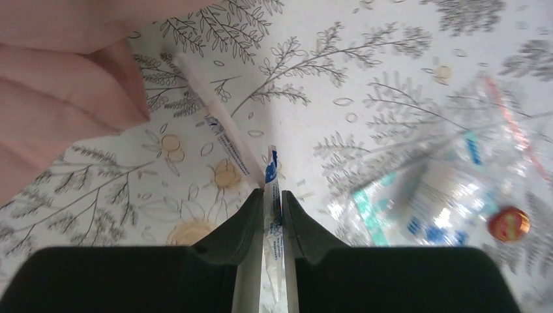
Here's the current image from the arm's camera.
camera-to-point at (192, 83) distance: 6 in.
camera proximity the point at (248, 244) vs the point at (482, 181): The point at (248, 244).
the point at (381, 77)–the point at (124, 147) distance: 6 in.
Euclidean the point at (192, 83)–the point at (342, 211): 5 in.
the point at (124, 147) depth: 6 in.
the point at (342, 211) depth: 7 in.
estimated depth of the point at (431, 107): 7 in.
